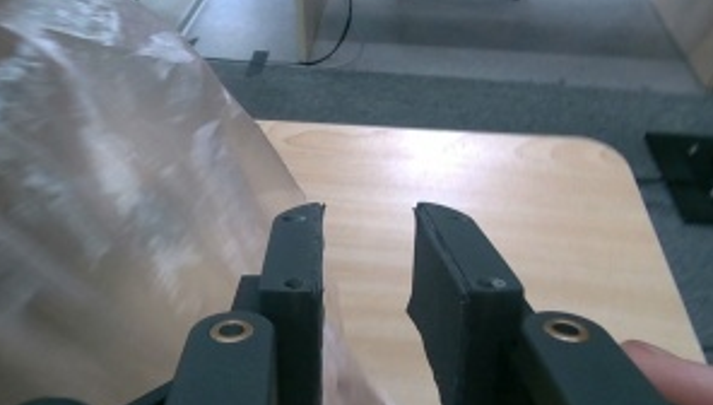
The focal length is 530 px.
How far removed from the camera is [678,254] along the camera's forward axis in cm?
112.5

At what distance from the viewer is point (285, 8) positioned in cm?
181.4

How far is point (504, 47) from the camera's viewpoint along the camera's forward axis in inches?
64.95

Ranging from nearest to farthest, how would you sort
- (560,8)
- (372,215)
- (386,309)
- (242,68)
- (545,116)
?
(386,309)
(372,215)
(545,116)
(242,68)
(560,8)

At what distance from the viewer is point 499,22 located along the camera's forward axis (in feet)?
5.746

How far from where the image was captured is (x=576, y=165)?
0.312 m

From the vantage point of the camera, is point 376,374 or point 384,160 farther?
point 384,160

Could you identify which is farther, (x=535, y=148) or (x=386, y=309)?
(x=535, y=148)

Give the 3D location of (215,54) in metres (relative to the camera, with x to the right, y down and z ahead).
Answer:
(-0.438, -0.458, 1.610)

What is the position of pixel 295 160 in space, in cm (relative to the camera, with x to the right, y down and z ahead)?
(-3.7, -2.5, 30.8)

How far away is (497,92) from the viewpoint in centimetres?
148.1

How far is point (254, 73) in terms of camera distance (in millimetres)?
1535

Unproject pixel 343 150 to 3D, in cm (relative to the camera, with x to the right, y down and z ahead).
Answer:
(-0.8, -3.1, 31.4)

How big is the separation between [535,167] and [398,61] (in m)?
1.339

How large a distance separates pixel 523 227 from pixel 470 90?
127.4cm

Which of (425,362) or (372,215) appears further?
(372,215)

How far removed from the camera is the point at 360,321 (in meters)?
0.232

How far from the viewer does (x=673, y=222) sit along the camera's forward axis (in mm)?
1183

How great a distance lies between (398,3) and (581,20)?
604mm

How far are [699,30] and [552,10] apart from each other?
43.2cm

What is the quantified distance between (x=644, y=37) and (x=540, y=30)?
31.4cm

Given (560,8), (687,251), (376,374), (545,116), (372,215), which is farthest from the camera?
(560,8)

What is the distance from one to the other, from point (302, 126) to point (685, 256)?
107.7 centimetres
